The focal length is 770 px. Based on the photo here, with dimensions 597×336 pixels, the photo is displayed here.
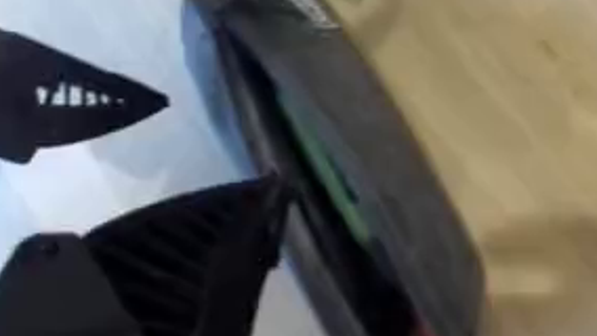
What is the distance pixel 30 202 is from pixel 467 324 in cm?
25.9

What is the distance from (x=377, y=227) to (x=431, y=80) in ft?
0.41

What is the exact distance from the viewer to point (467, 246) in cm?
35.6

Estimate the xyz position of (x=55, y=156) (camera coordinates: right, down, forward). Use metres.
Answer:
(-0.132, -0.007, 0.464)

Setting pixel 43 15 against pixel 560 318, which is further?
pixel 43 15

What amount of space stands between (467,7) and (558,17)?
0.05m

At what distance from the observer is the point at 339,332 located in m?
0.33

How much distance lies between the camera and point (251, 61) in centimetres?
33.2

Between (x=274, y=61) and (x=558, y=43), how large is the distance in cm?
16.4

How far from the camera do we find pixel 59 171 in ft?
1.52

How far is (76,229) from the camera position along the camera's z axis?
456 millimetres

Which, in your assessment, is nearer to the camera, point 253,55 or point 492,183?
point 253,55

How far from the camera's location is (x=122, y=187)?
1.482 feet

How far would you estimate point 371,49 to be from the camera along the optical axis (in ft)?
1.39

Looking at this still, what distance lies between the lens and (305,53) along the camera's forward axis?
345mm

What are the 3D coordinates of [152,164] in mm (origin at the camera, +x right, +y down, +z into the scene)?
(-78, -2, 449)

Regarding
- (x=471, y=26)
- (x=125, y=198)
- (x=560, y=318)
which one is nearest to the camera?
(x=560, y=318)

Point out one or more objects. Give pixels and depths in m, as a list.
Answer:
- bag (326, 171): 0.327 m
